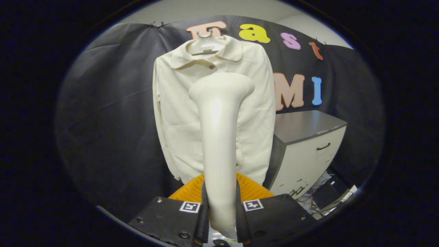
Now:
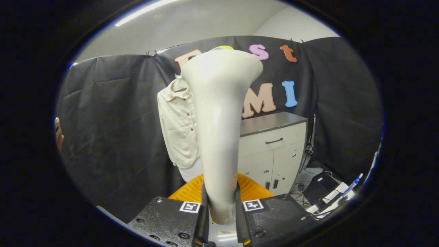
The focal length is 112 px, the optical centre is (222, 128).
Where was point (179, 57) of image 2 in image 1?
[193, 26]
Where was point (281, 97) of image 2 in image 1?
[309, 93]
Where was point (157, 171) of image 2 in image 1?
[149, 186]
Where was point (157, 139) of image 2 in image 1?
[147, 137]
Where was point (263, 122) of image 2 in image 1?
[309, 122]
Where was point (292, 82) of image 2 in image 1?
[320, 79]
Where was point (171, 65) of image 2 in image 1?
[180, 34]
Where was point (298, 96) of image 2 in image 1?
[323, 96]
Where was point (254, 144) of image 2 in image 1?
[306, 154]
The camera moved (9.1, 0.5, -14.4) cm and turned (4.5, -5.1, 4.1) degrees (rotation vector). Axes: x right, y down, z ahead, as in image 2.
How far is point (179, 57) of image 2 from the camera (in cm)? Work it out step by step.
Match in image 1: (193, 26)
Lens distortion: too large to triangulate
Depth ≈ 37.6 cm
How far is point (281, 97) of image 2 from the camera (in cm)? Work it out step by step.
Match in image 1: (309, 93)
Lens distortion: too large to triangulate
Depth ≈ 44.1 cm
